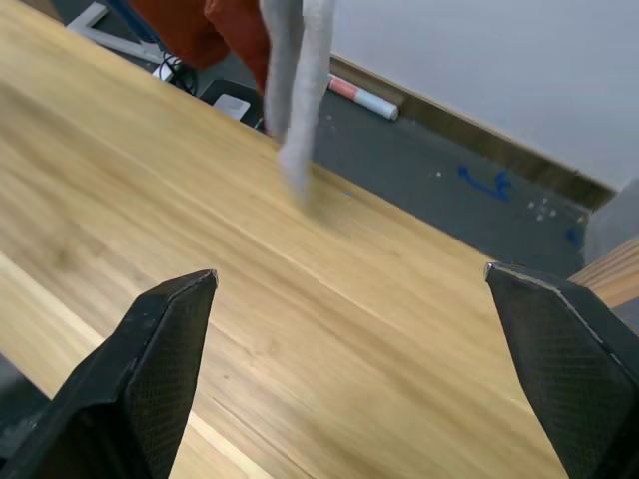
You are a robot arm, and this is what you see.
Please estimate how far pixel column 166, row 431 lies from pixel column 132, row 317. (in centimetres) 2.2 cm
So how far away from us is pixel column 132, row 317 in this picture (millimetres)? 71 mm
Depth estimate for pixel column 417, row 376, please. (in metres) 0.270 m
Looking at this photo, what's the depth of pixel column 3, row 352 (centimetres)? 27.3 cm
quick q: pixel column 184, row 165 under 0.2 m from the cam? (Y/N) N
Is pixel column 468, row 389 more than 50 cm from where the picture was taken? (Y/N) N
